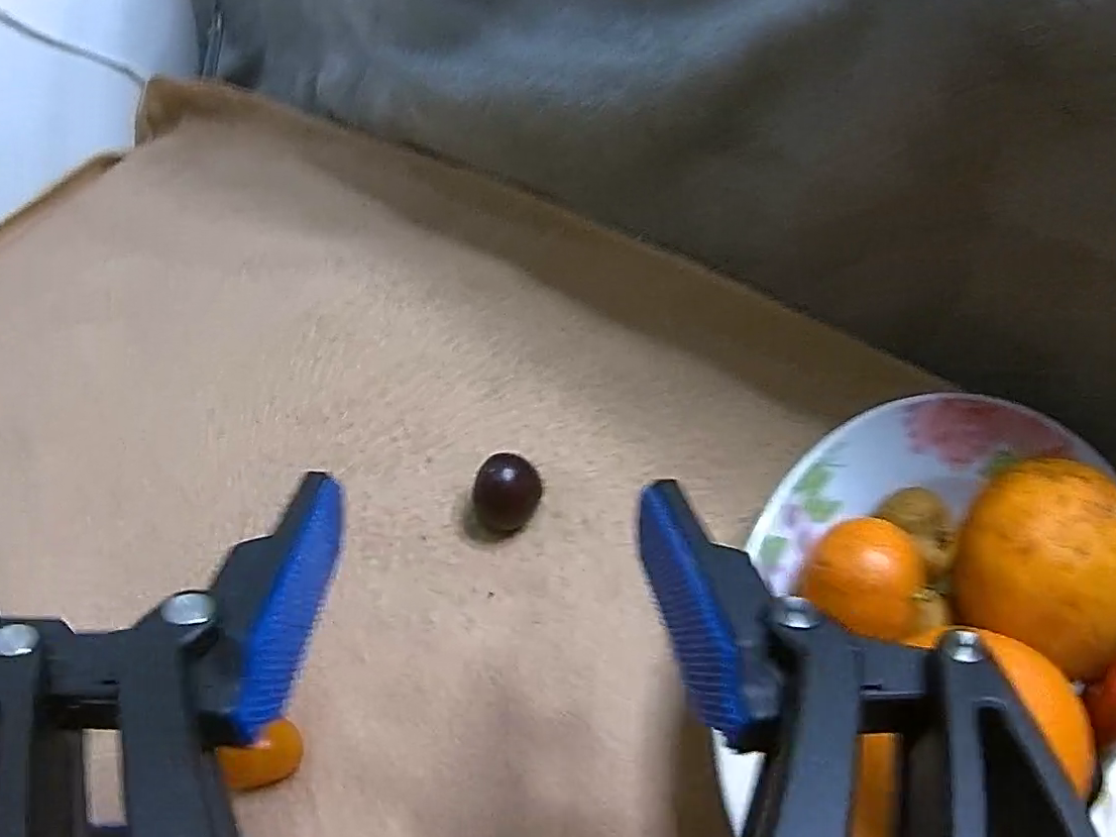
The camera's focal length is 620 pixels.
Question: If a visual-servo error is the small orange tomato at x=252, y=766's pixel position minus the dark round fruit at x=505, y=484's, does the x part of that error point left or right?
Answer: left

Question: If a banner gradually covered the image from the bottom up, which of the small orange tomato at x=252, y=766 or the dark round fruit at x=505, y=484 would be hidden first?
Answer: the small orange tomato

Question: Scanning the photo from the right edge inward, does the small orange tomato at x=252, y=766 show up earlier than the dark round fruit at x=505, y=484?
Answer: no

